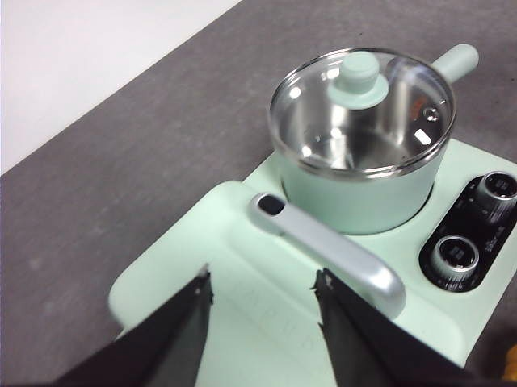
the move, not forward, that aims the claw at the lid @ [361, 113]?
Shift 8.4 cm right and 2.4 cm up.

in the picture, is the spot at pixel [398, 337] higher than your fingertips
No.

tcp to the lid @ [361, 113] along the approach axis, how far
The lid @ [361, 113]: 22.3 cm.

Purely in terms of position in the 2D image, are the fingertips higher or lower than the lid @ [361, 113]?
The fingertips are lower in the 2D image.

